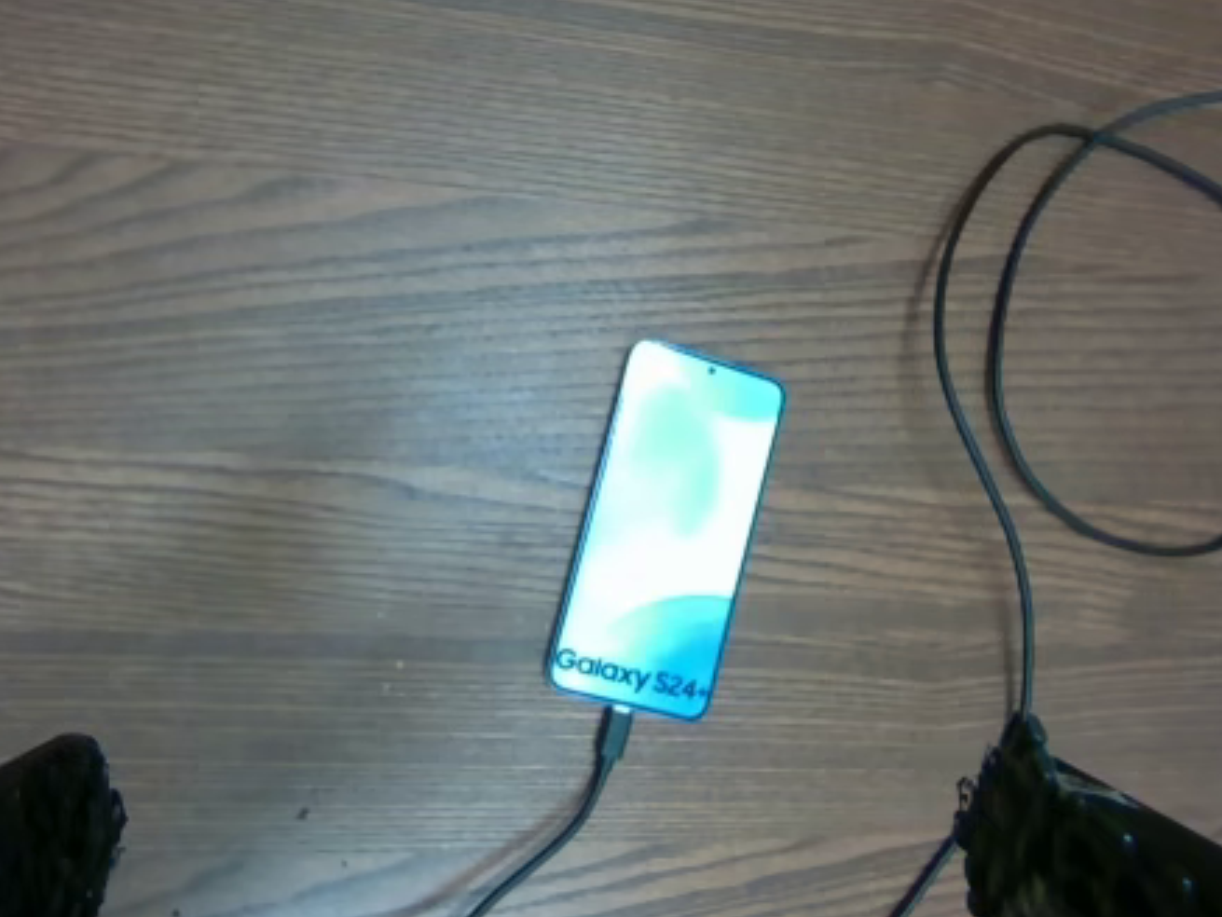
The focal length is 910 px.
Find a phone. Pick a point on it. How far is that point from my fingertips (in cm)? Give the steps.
Where the fingertips would meet: pixel (549, 790), depth ~ 9.5 cm
Phone: pixel (669, 529), depth ~ 40.2 cm
Forward = object depth - fingertip depth = 40.2 - 9.5 = 30.7 cm
Right of the fingertips ~ 5.0 cm
Down from the fingertips ~ -0.7 cm
Distance = sqrt(forward**2 + right**2 + down**2) = sqrt(30.7**2 + 5.0**2 + (-0.7)**2) = 31.1 cm
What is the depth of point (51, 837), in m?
0.09
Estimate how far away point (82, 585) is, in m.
0.36
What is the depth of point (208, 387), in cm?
37.2
